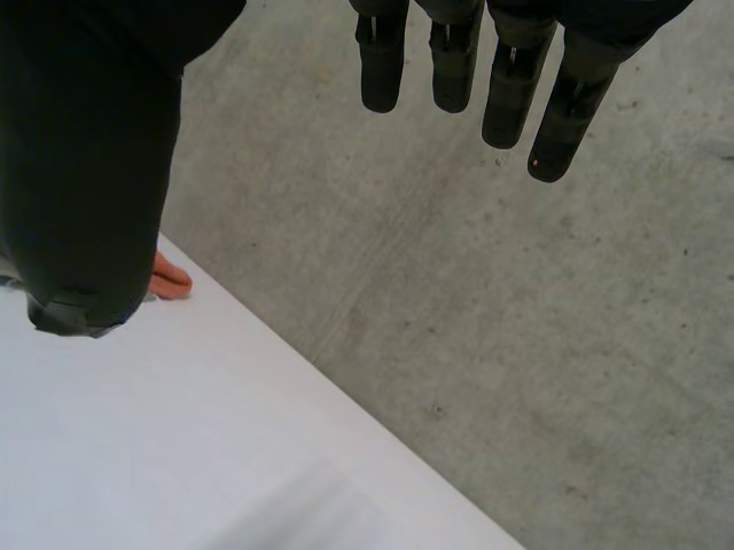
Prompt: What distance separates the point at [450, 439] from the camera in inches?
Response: 26.2

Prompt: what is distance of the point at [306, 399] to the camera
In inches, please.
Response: 25.1

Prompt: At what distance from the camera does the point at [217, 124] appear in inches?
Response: 33.3

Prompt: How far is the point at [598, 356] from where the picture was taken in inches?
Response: 23.3

